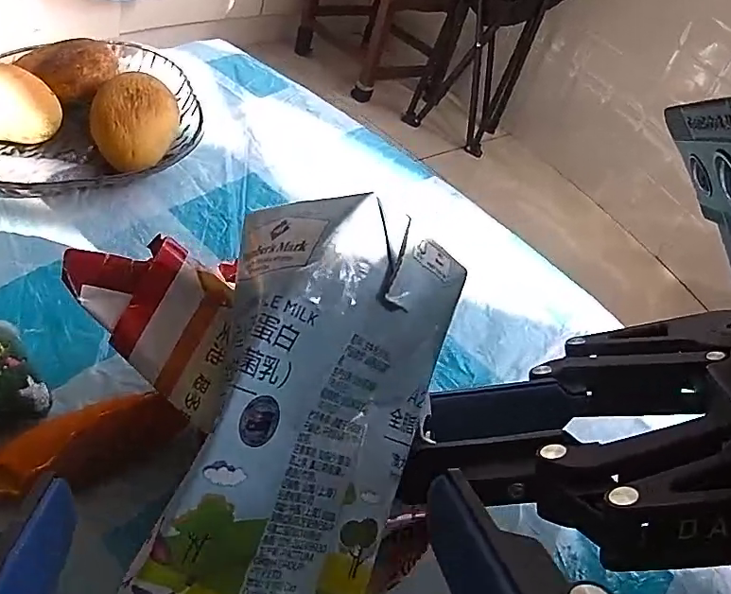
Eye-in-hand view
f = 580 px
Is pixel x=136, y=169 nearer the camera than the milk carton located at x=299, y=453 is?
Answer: No
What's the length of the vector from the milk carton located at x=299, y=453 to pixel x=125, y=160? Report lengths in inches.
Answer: 7.6in
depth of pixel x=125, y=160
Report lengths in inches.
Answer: 10.0in
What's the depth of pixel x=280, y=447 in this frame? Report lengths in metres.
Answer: 0.118m
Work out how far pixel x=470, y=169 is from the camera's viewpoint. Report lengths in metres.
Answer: 1.263m
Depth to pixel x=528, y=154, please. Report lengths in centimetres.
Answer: 140.9cm
